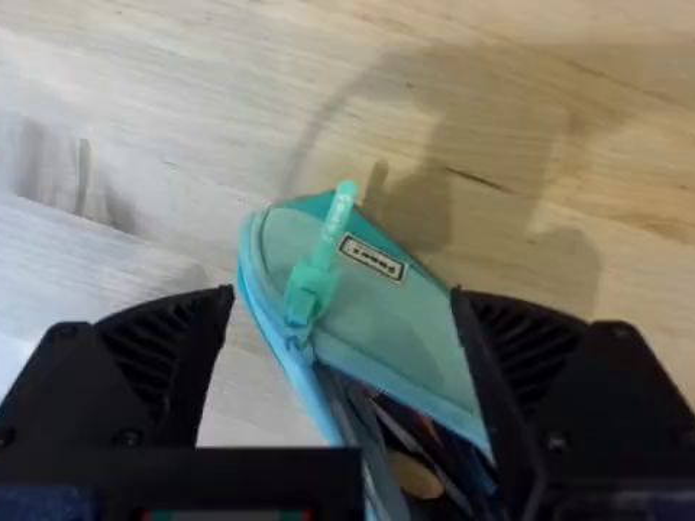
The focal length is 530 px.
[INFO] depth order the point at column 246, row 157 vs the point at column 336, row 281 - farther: point at column 246, row 157
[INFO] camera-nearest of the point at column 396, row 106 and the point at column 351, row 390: point at column 351, row 390
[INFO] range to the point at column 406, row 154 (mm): 277
